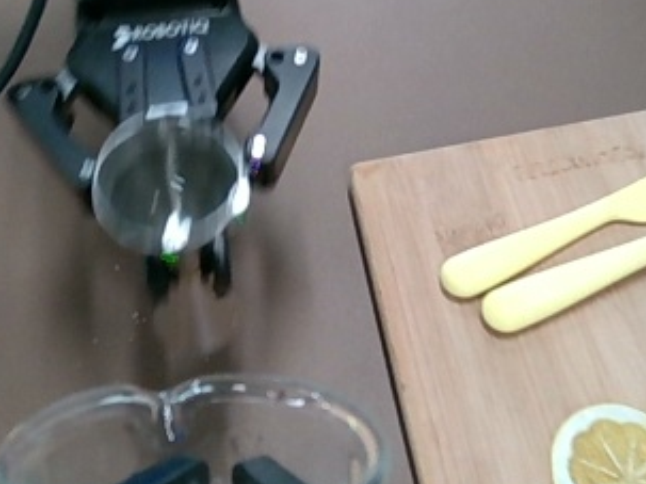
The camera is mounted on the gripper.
Q: Camera-wise, the surface at x=160, y=60 or the surface at x=595, y=453, which is closer?
A: The surface at x=160, y=60
Q: What's the range from the camera to the surface at x=128, y=446? No need to be exact. Don't use digits.
A: Fourteen centimetres
Q: Give the depth of the surface at x=137, y=355 relative to the camera. No need to be exact. Don't use digits.
A: Forty-two centimetres
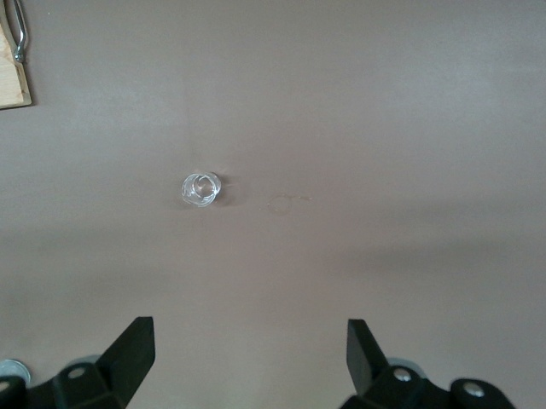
Q: Camera-wise, the surface at x=151, y=354 or the surface at x=432, y=168, which is closer?
A: The surface at x=151, y=354
Q: What's the range from the camera to the surface at x=272, y=321? No need to be exact. Don't use digits.
A: Fifty-seven centimetres
Q: Give the depth of the surface at x=182, y=31 relative to the camera. No need to be exact. Don't use digits.
A: Forty-eight centimetres
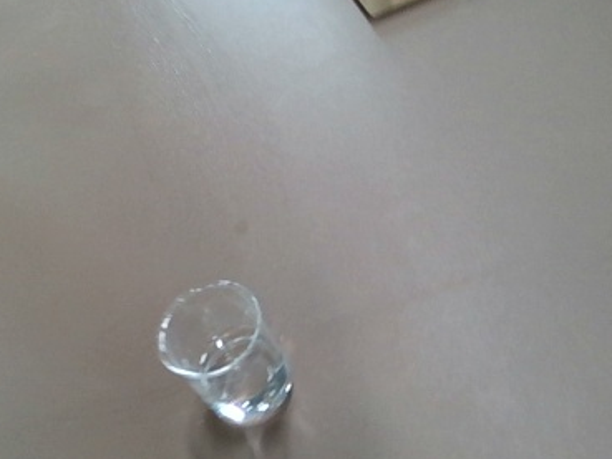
Q: Camera-wise, the surface at x=156, y=53 or the surface at x=485, y=168, which is closer?
A: The surface at x=485, y=168
Q: What's the range from the camera to the surface at x=541, y=438? No need to be exact. Don't use digits.
A: Twenty-seven centimetres
Q: Give the depth of the surface at x=236, y=158 relative to the camera. No need to be exact. Don't use digits.
A: Forty-three centimetres
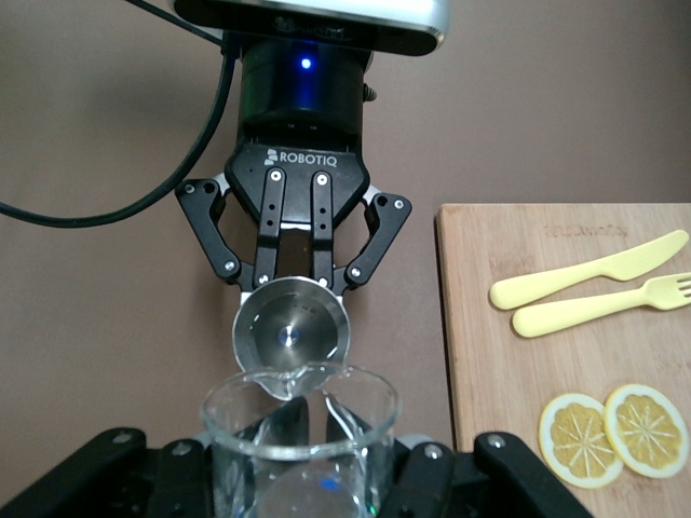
Q: Camera-wise, the surface at x=288, y=134 or the surface at x=156, y=407, which is closer?
A: The surface at x=288, y=134
Q: What's the range from the camera to the surface at x=14, y=315? No need to be exact. Don't use digits.
A: Thirty-three centimetres
Q: Give the depth of the surface at x=474, y=119 relative to the camera. No need to be exact. Don't use digits.
A: Forty centimetres
